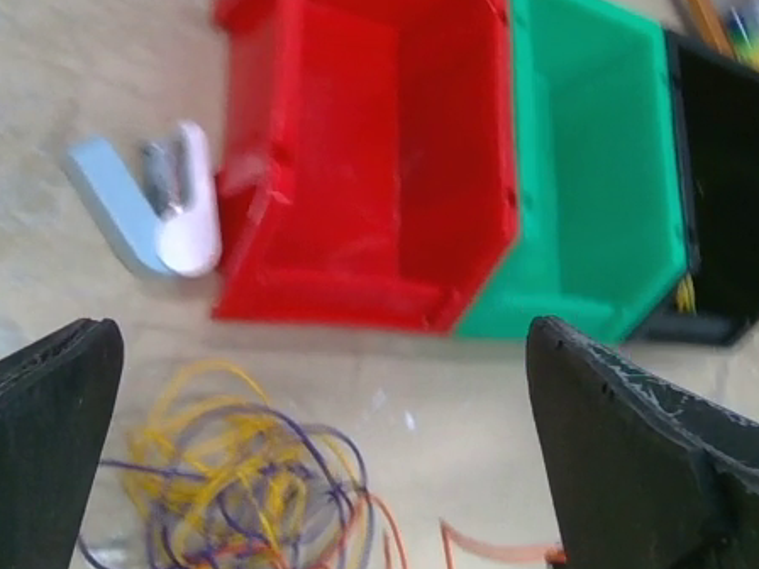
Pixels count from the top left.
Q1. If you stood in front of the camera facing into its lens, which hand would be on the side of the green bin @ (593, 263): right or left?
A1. left

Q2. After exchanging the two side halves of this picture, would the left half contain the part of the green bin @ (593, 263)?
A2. yes

